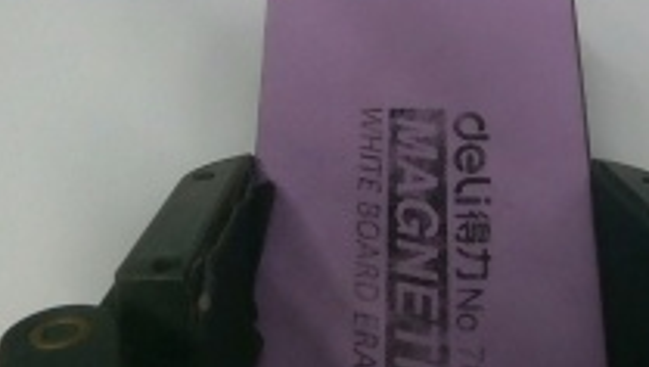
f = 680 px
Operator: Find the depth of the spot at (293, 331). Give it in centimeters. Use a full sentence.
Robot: From the viewpoint of this photo, the spot at (293, 331) is 8.5 centimetres away.
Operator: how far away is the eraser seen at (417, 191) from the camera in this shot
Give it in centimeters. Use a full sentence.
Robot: By my estimate, the eraser seen at (417, 191) is 8.8 centimetres from the camera.
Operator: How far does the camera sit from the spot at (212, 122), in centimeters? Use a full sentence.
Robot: By my estimate, the spot at (212, 122) is 13.7 centimetres from the camera.
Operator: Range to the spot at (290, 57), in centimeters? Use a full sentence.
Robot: The z-distance from the camera to the spot at (290, 57) is 9.6 centimetres.
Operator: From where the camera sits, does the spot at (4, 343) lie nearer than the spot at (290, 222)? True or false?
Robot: true
